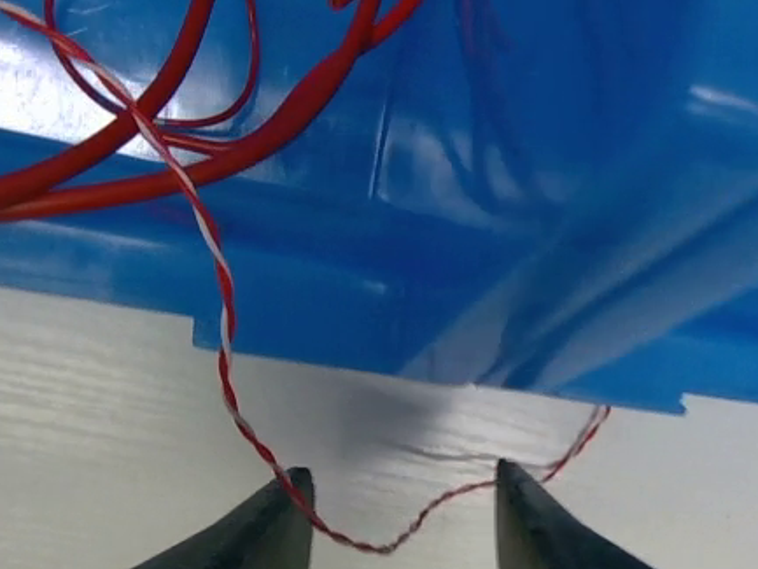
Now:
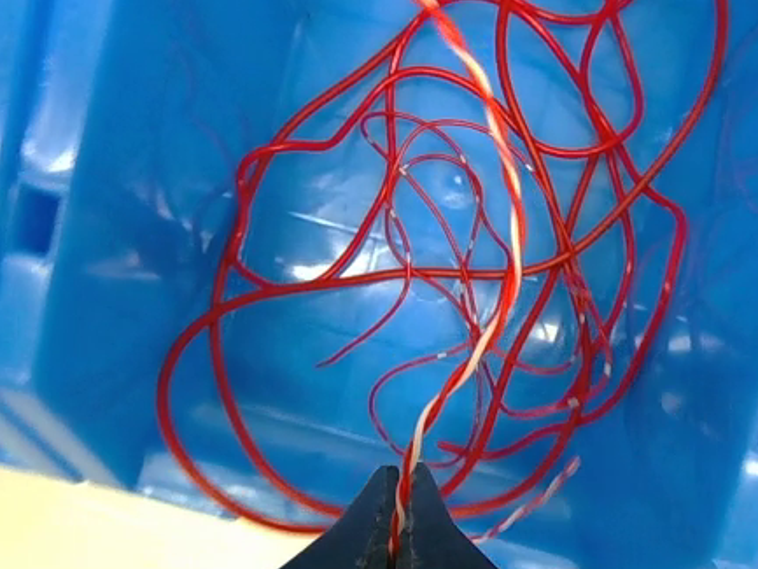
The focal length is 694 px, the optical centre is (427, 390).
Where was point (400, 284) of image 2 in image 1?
out of view
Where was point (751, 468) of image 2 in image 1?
out of view
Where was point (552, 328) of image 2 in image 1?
out of view
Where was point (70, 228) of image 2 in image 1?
out of view
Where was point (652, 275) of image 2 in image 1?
out of view
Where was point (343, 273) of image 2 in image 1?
out of view
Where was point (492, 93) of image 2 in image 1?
out of view
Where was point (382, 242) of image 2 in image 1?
out of view
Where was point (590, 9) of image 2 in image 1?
out of view
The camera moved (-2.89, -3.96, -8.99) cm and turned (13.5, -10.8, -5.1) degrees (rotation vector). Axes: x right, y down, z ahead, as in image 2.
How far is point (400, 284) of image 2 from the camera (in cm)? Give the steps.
In image 1: out of view, so can't triangulate
Depth ~ 23.0 cm
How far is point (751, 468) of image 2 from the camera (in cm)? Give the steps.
In image 1: out of view, so can't triangulate
Depth ~ 13.2 cm
